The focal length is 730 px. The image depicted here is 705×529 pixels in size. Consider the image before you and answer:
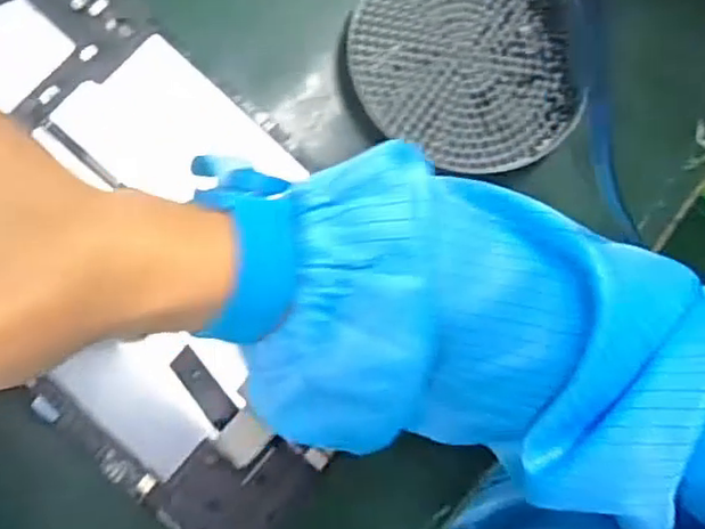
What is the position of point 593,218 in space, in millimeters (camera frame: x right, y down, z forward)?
(113, -23, 358)

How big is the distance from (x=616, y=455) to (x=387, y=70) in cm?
18.6

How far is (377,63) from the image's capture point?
13.20 inches

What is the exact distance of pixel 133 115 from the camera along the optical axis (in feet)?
0.98

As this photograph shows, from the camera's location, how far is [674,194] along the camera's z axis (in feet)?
1.19

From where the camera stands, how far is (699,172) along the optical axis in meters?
0.36

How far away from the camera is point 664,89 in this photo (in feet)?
1.20

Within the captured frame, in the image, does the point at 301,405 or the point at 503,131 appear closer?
the point at 301,405

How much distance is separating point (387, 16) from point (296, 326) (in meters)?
0.19

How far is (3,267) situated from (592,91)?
29.5 centimetres

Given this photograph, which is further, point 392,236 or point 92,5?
point 92,5

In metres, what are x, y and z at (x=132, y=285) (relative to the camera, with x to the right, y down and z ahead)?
(-0.055, 0.005, 0.178)

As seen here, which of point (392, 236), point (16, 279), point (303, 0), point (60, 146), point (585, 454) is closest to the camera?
point (16, 279)

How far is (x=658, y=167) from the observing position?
36.2 centimetres

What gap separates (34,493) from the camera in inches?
12.00

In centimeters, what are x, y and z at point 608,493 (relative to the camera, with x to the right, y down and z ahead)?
(8.4, 7.5, 26.0)

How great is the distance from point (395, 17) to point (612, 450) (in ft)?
0.67

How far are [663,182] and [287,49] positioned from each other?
19.0 cm

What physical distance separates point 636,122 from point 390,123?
12.2 centimetres

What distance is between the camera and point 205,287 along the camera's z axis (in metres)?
0.19

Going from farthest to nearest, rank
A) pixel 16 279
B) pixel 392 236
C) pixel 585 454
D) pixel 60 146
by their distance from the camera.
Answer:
1. pixel 60 146
2. pixel 585 454
3. pixel 392 236
4. pixel 16 279

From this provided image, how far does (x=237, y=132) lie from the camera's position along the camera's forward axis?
30.5cm

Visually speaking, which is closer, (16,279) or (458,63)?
(16,279)
